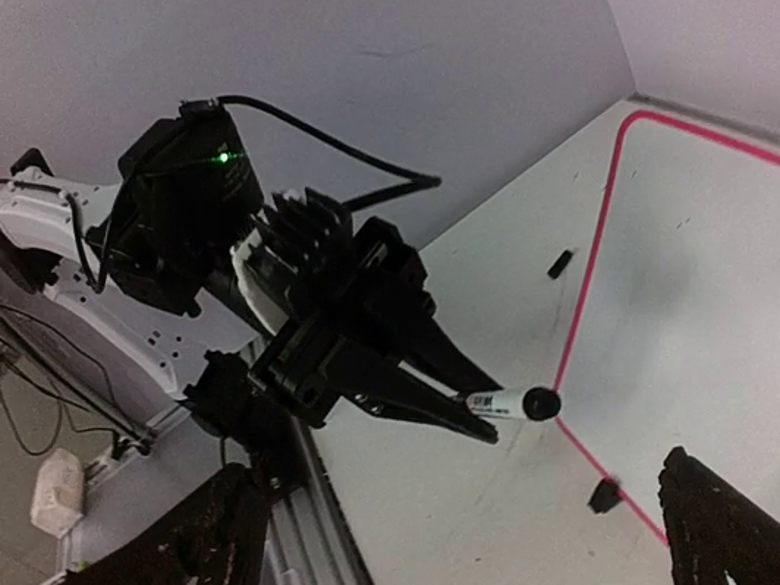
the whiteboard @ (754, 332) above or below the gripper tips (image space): Above.
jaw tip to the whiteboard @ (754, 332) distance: 231 mm.
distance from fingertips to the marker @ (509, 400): 92 mm.
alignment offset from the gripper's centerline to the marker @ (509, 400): 17 mm right, then 48 mm down.
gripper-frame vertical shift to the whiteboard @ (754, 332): 72 mm down.
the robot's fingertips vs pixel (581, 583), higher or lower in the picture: Higher.
